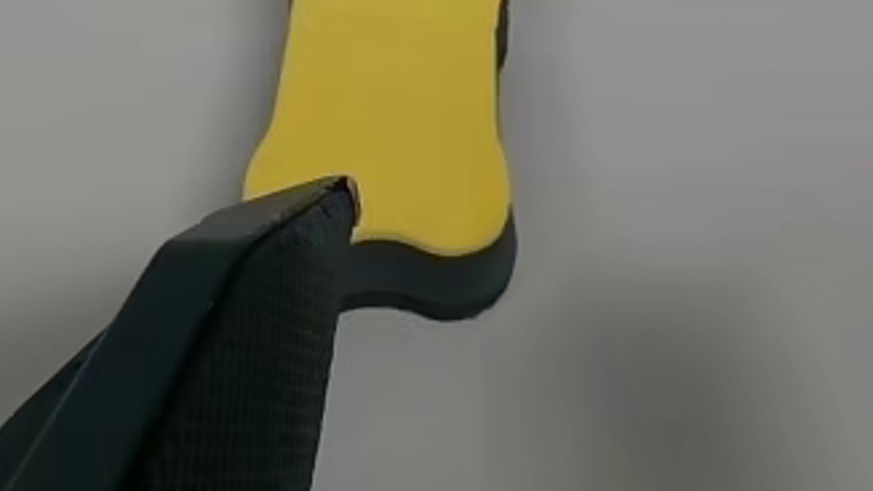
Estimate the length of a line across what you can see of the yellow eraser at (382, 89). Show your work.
Physical size ~ 3.1 cm
Edge pixels: (278, 84), (496, 95)
Apparent size = sqrt((496 - 278)**2 + (95 - 84)**2) = 218 px
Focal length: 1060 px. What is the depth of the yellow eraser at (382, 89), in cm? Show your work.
Distance = focal length * physical size / apparent size = 1060 * 3.1 / 218 = 15.1 cm
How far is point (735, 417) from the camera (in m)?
0.14
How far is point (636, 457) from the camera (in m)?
0.13
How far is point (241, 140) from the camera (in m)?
0.16
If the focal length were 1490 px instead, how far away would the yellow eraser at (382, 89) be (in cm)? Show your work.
Distance = focal length * physical size / apparent size = 1490 * 3.1 / 218 = 21.2 cm
